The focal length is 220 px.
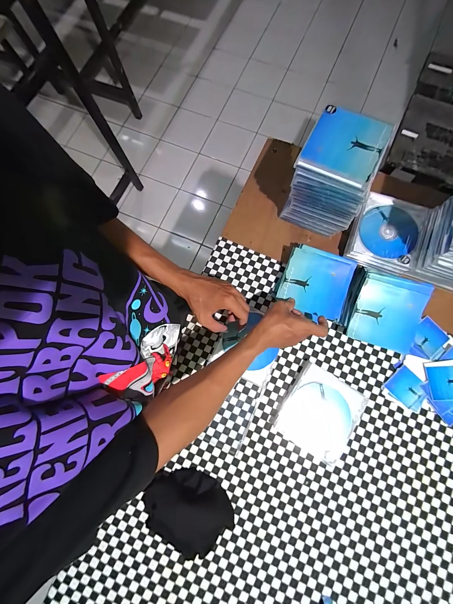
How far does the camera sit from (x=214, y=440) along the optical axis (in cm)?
43.1

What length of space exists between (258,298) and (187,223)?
144.4cm

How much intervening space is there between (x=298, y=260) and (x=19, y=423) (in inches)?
17.83

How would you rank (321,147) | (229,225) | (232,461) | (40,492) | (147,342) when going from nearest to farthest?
(40,492), (147,342), (321,147), (232,461), (229,225)

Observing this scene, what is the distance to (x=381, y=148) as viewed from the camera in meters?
0.37

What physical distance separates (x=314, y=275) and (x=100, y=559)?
2.155ft

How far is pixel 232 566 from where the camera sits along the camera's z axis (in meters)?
0.40

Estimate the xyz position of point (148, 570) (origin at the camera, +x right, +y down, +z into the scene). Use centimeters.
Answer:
(-13.8, 47.3, 39.4)

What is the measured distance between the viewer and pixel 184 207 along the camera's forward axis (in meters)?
1.60

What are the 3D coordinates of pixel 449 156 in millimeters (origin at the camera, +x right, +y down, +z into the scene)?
(545, -355, 546)

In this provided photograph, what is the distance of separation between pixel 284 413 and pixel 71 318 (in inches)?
16.17

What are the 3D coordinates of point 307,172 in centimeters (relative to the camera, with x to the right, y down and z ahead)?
(13.5, -21.7, 37.5)

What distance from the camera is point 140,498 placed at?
0.42m

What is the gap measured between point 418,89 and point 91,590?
52.00 inches

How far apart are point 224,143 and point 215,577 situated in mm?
2088

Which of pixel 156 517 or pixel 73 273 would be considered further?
pixel 156 517

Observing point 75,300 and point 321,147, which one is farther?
point 321,147

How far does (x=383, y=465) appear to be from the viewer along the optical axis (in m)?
0.42

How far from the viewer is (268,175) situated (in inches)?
21.10

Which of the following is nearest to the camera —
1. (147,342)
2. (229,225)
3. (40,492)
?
(40,492)

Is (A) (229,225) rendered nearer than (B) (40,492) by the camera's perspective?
No

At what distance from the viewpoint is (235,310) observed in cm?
38.2

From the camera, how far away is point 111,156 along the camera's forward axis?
1637 mm
